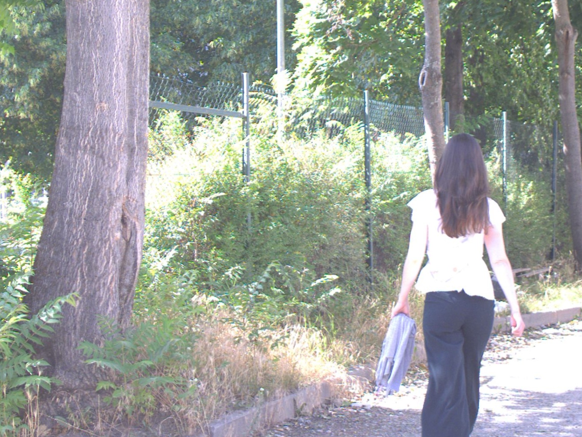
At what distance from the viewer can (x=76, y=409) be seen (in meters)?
8.02

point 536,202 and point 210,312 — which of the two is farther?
point 536,202

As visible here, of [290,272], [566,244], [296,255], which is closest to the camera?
[290,272]

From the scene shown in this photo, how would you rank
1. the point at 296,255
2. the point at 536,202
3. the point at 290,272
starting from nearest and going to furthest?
the point at 290,272 → the point at 296,255 → the point at 536,202

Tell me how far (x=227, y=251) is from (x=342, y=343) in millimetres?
1127

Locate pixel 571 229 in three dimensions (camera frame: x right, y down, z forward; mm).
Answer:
(3903, 148, 21365)

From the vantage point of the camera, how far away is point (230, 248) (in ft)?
36.0

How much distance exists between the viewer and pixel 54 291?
324 inches

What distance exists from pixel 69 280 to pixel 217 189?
9.62 ft

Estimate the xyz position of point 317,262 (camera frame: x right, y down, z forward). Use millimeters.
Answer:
(203, 334, 11687)

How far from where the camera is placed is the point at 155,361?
8.36 metres

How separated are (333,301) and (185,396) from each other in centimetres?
286

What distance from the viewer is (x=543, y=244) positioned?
19.8m

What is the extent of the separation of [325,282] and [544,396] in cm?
302

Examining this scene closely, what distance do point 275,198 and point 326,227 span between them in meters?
0.97

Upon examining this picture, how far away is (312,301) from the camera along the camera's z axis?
10.8 m

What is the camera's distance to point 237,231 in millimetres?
11009

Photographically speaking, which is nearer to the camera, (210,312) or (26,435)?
(26,435)

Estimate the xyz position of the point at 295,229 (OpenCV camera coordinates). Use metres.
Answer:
(0.04, 0.08, 11.62)

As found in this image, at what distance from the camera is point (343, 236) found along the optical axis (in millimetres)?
12653

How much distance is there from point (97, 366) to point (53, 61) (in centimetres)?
1529

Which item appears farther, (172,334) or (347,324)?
(347,324)

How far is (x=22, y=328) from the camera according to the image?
25.0 feet
